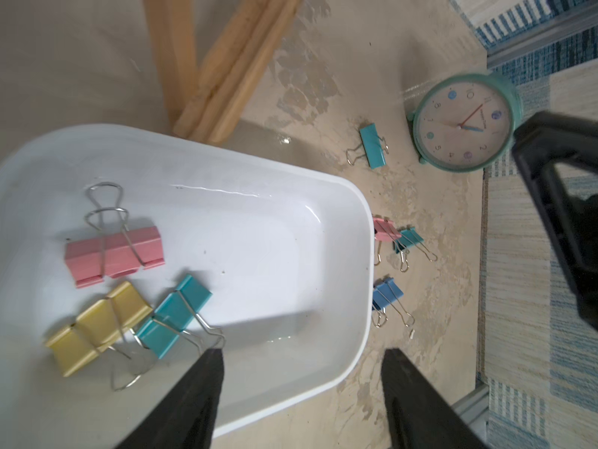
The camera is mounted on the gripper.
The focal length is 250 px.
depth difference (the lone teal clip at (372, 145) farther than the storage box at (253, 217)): 8.3 centimetres
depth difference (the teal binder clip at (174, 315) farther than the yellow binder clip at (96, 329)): 2.5 centimetres
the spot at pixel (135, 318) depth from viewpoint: 16.7 centimetres
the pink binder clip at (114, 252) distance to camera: 16.4 centimetres
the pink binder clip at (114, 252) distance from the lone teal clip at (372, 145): 28.1 centimetres
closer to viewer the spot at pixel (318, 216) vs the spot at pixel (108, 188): The spot at pixel (108, 188)
